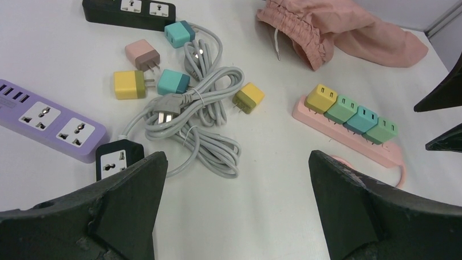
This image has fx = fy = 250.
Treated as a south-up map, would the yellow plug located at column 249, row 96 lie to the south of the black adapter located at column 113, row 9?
no
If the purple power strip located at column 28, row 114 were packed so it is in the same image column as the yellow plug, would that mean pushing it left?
no
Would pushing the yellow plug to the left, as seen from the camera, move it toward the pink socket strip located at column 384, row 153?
no
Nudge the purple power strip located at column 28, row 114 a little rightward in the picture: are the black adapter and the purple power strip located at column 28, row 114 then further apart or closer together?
closer together
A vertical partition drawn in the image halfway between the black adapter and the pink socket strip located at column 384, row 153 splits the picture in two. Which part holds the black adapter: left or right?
left
